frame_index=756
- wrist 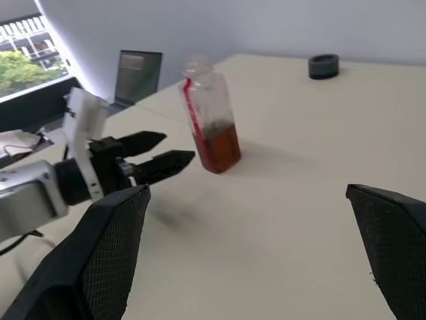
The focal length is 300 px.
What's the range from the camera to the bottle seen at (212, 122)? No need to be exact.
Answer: That's 37 cm.
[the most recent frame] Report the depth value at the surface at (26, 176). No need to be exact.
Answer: I'd say 27 cm.
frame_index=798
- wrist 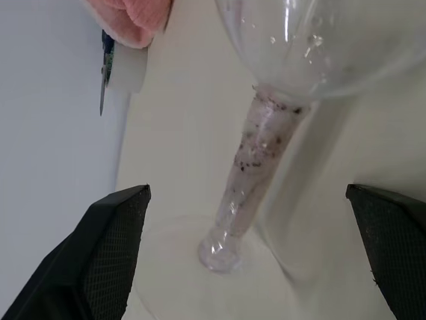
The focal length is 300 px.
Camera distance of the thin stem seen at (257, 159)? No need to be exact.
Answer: I'd estimate 10 cm.
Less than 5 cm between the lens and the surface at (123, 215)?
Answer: No
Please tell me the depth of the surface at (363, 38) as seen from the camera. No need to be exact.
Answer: About 8 cm from the camera.
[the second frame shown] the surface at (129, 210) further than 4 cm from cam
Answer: Yes
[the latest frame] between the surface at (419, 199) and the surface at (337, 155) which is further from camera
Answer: The surface at (337, 155) is deeper.
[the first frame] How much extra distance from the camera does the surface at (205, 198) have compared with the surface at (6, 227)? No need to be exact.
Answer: The surface at (205, 198) sits 12 cm further back.
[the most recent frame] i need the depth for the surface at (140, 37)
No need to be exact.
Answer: Depth: 37 cm.
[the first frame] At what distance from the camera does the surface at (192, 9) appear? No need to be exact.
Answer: Estimated at 86 cm.
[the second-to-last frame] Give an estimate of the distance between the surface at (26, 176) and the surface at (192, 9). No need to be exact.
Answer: 74 cm or so.
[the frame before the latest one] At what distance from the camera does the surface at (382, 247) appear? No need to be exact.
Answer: Roughly 8 cm from the viewpoint.
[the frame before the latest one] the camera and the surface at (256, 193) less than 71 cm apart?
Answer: Yes
